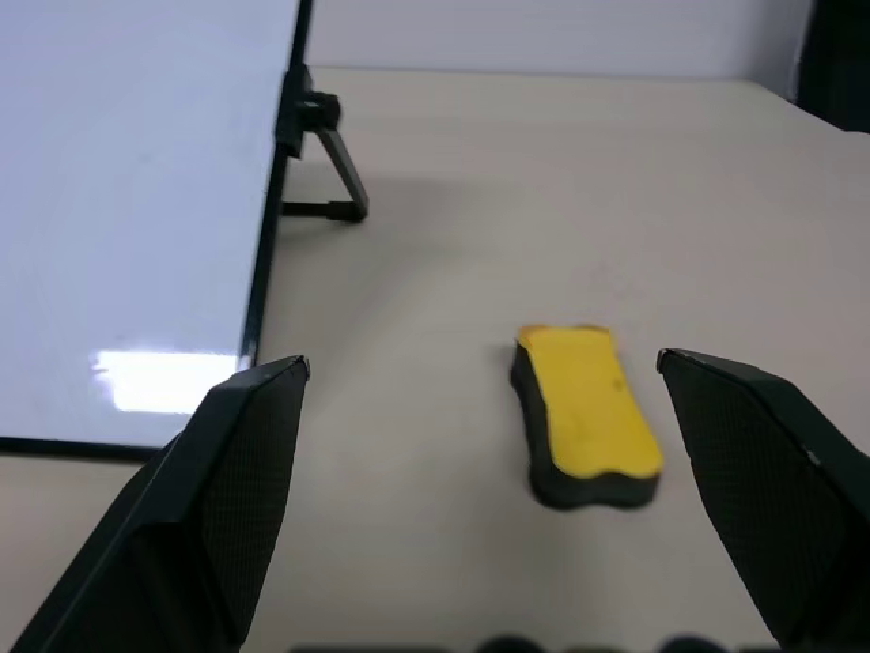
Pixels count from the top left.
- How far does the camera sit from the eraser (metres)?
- 0.184 m, roughly.
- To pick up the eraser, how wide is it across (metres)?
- Maybe 0.040 m.
